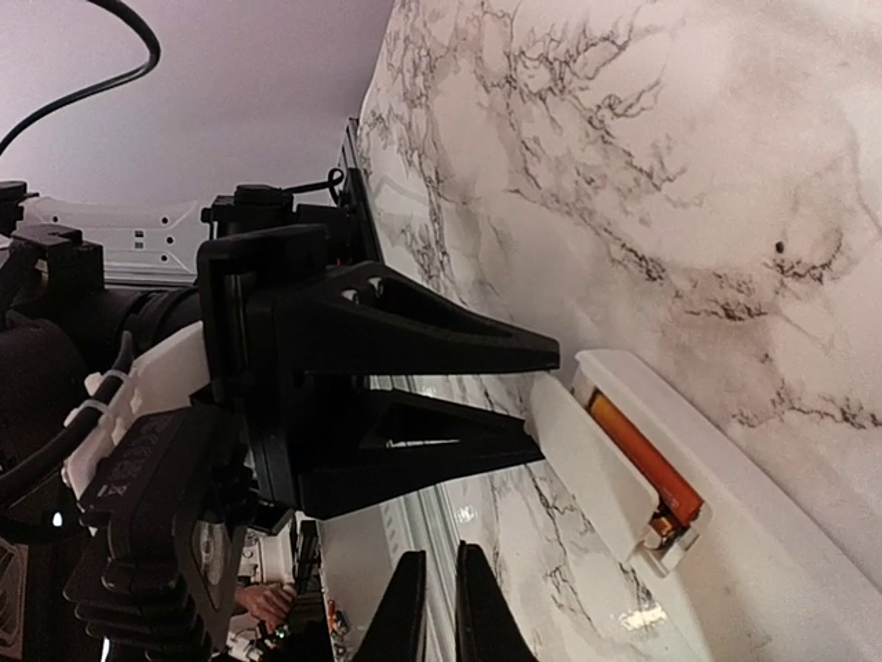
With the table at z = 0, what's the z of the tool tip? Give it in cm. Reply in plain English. The tool tip's height over the table is 6.8 centimeters.
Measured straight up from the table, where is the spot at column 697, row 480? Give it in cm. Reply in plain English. Measured up from the table, the spot at column 697, row 480 is at 2.0 centimeters.
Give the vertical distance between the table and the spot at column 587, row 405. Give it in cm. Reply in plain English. Relative to the table, the height of the spot at column 587, row 405 is 2.1 centimeters.
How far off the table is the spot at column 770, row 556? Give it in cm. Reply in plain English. Measured up from the table, the spot at column 770, row 556 is at 2.1 centimeters.
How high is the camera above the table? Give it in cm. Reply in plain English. The camera is 10.7 centimeters above the table.
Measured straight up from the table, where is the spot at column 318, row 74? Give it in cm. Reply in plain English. The spot at column 318, row 74 is 5.5 centimeters above the table.
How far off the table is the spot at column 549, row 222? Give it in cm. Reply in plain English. The spot at column 549, row 222 is 0.0 centimeters above the table.
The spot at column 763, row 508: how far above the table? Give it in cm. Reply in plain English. The spot at column 763, row 508 is 1.7 centimeters above the table.
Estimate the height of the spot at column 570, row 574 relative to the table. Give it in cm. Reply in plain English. The spot at column 570, row 574 is 0.0 centimeters above the table.
